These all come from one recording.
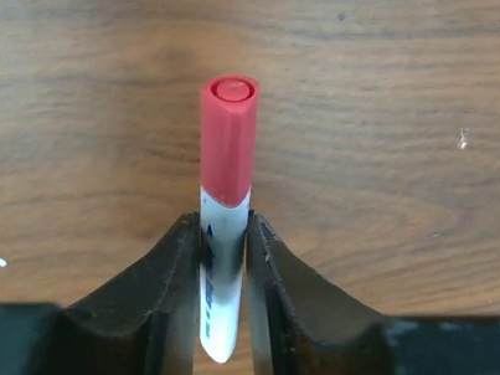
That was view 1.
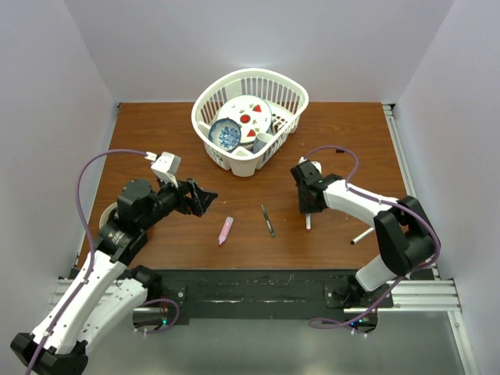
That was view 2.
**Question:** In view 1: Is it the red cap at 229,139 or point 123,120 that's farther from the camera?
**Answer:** My answer is point 123,120.

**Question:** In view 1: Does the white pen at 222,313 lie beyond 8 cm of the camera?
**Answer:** Yes.

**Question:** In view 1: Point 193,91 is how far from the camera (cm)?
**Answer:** Maybe 14.6 cm.

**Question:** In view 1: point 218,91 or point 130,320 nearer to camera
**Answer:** point 130,320

